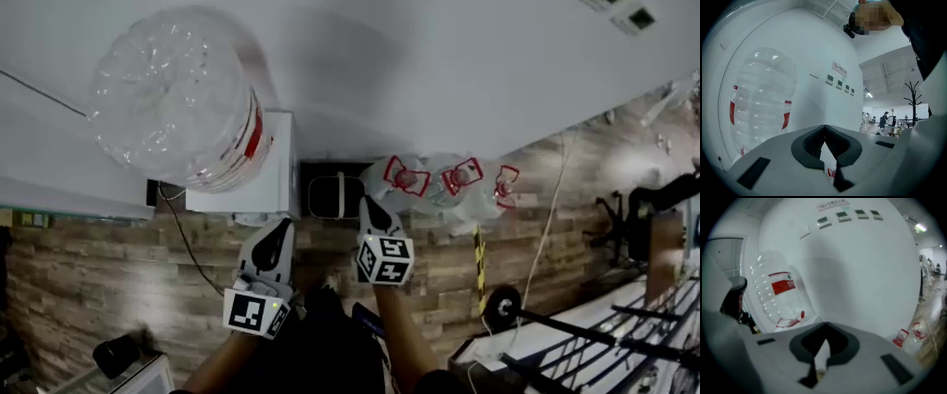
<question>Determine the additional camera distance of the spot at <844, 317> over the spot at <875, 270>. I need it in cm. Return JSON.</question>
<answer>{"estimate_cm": 14}</answer>
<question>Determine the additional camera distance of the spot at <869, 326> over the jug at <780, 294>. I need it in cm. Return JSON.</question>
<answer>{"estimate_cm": 11}</answer>
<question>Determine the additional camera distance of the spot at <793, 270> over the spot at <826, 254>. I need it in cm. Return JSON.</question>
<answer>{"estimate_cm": 9}</answer>
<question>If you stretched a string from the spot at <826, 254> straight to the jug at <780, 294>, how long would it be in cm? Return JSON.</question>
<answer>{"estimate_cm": 33}</answer>
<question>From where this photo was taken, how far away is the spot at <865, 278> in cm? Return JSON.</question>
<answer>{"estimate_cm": 28}</answer>
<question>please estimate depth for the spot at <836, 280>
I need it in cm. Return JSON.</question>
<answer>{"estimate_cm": 33}</answer>
